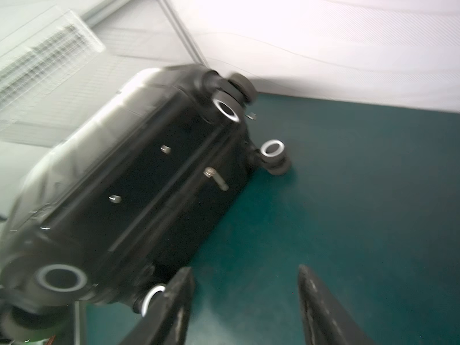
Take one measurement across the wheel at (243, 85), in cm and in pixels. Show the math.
True size ≈ 5.6 cm
Edges: (233, 73), (255, 99)
Apparent size = √((255 - 233)² + (99 - 73)²) = 34 px
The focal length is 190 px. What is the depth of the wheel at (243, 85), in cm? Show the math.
Depth = focal length × true size / apparent size = 190 × 5.6 / 34 = 31.3 cm
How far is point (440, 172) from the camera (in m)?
0.289
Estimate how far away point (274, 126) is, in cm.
53.9
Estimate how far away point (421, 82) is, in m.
0.350
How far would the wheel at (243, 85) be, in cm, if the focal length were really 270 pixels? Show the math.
Depth = focal length × true size / apparent size = 270 × 5.6 / 34 = 44.5 cm
